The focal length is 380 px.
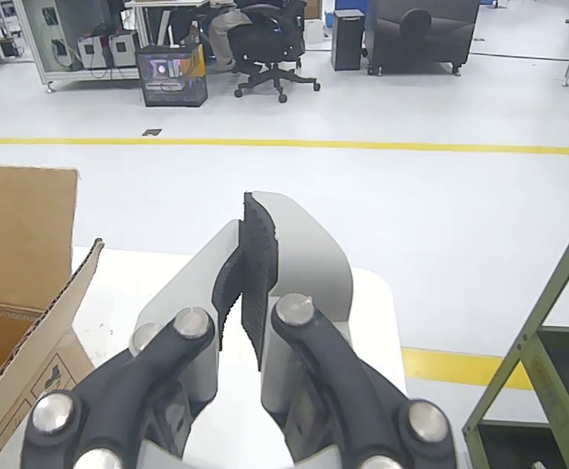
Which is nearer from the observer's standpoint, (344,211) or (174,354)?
(174,354)

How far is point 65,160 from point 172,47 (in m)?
1.14

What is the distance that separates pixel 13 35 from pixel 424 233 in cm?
544.6

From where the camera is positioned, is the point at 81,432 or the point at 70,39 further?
the point at 70,39

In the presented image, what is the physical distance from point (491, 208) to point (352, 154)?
29.74 inches

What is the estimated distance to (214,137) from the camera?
7.703ft

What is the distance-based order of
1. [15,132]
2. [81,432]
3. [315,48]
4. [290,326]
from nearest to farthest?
1. [81,432]
2. [290,326]
3. [15,132]
4. [315,48]

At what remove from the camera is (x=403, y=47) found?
3102 millimetres

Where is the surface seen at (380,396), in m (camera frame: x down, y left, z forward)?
(0.032, -0.018, 0.077)

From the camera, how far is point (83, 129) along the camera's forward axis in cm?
252.2

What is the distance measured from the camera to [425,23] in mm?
2982

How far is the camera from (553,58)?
3654 mm

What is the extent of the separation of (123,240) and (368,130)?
1613 mm

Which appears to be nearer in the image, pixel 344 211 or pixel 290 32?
pixel 344 211

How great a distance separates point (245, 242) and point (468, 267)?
1494 millimetres

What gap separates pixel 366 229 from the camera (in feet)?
5.31

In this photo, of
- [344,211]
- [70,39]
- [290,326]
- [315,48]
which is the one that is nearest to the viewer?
[290,326]

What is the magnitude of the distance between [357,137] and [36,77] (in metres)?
3.46

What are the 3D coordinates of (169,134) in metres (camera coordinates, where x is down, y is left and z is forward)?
(-0.646, 0.767, 2.401)

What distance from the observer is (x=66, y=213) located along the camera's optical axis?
28.6 cm

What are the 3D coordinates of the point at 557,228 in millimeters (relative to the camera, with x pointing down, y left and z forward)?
(-19, -1126, 1626)

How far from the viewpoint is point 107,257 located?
1.938 feet

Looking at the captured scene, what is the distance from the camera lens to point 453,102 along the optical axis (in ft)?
9.06
